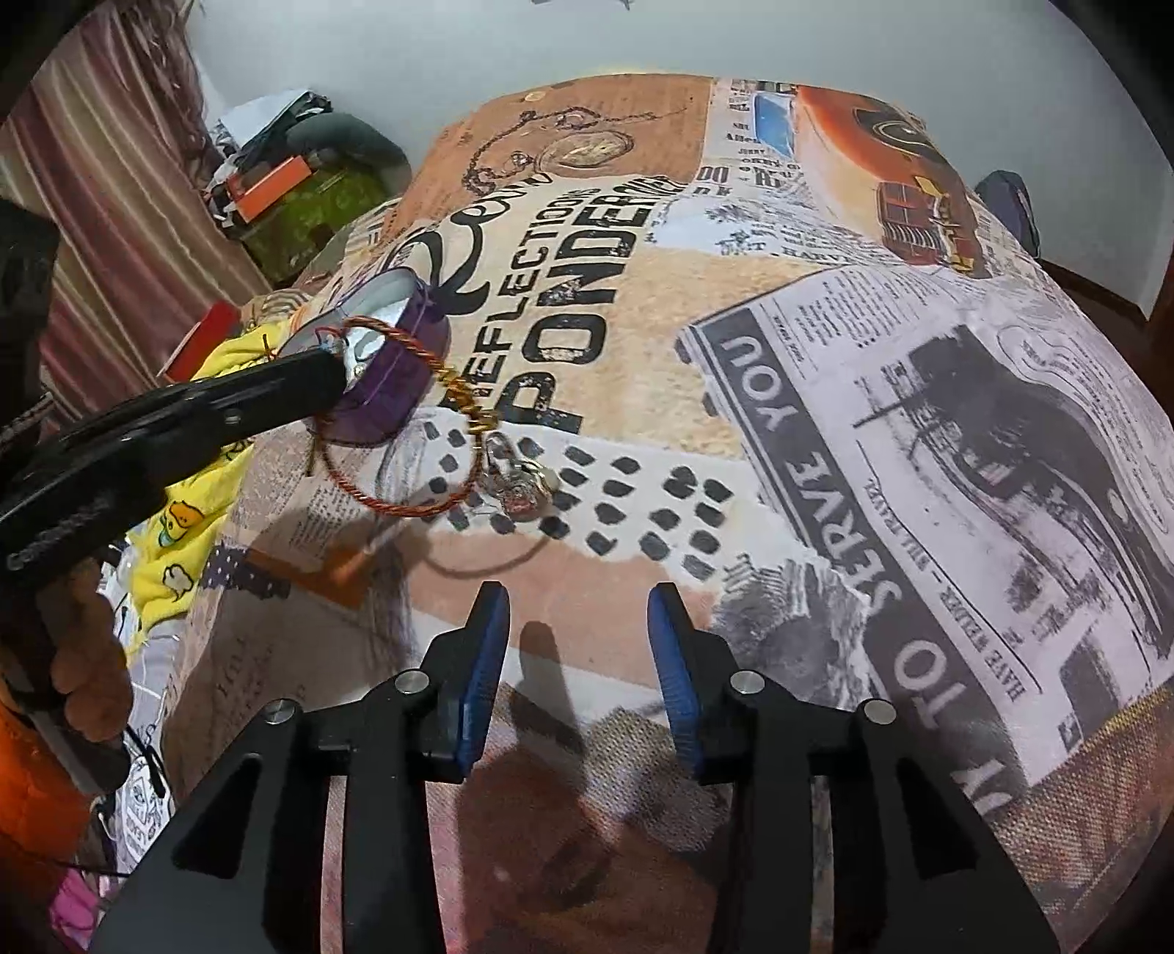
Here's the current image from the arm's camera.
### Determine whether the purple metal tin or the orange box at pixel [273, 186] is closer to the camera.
the purple metal tin

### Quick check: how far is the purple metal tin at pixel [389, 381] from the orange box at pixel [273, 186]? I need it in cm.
154.6 centimeters

